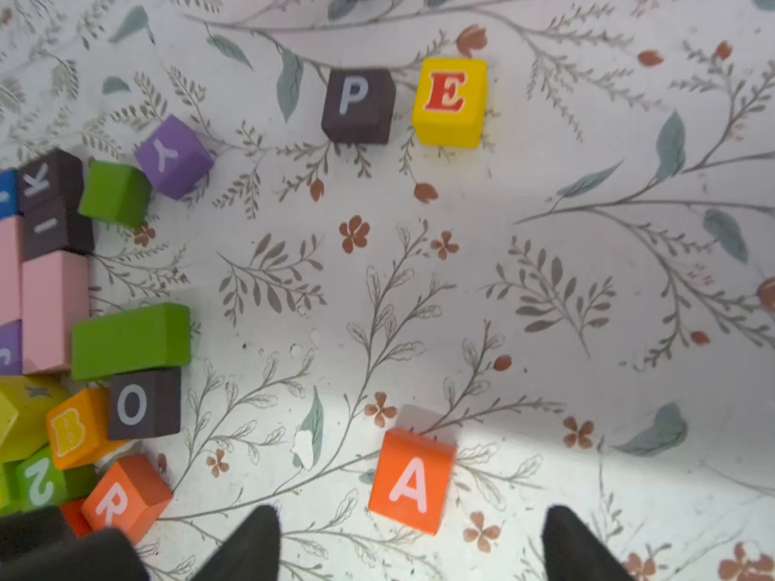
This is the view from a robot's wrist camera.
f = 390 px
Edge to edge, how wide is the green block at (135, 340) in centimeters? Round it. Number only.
3
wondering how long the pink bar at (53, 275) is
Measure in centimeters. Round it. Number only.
6
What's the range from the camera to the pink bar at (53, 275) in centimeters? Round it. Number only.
22
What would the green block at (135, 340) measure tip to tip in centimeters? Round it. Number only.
6
